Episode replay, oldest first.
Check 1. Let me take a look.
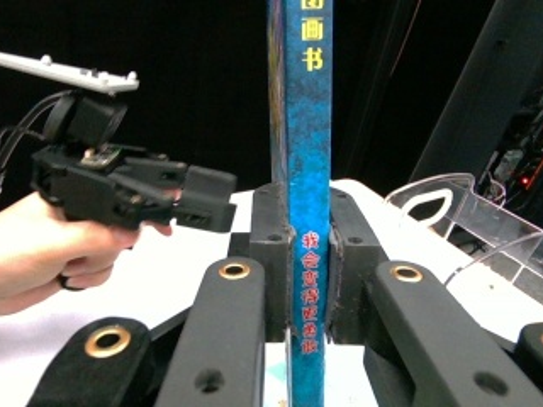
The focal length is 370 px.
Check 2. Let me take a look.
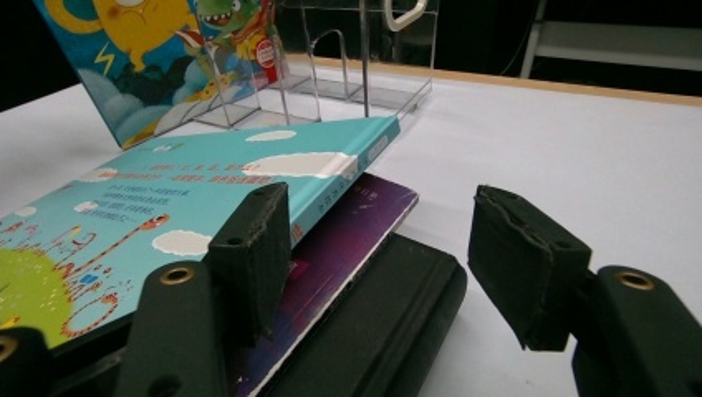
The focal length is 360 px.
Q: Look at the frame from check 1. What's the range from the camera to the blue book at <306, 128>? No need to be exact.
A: 8 cm
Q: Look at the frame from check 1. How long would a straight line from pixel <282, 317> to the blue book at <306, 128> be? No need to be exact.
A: 4 cm
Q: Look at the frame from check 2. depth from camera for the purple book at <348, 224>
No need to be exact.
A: 18 cm
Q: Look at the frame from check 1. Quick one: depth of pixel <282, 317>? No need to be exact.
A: 8 cm
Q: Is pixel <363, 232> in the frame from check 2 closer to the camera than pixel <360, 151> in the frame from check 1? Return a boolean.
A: true
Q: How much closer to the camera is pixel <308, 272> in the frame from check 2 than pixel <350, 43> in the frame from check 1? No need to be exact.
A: 121 cm
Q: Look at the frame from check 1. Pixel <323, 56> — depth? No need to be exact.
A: 7 cm
